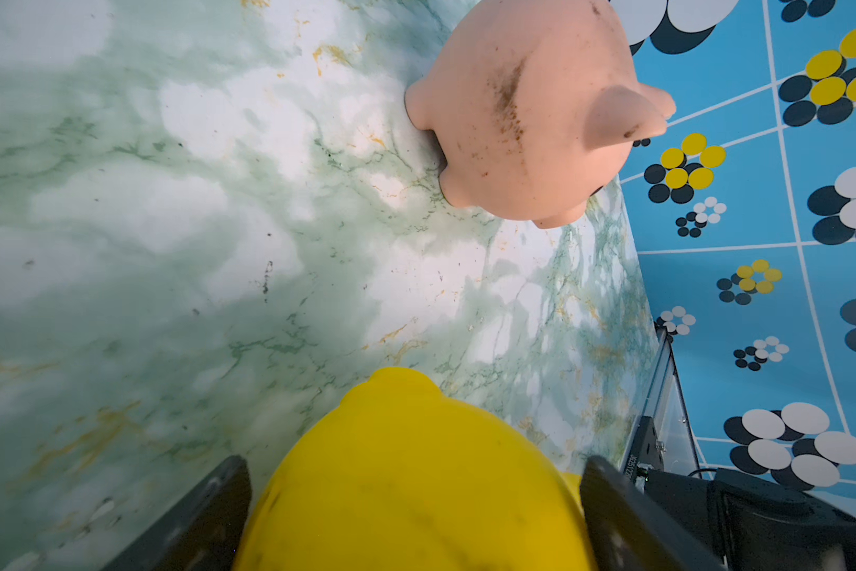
1. From fingertips to the pale pink piggy bank near (531,99), what's the distance in centimeters?
14.1
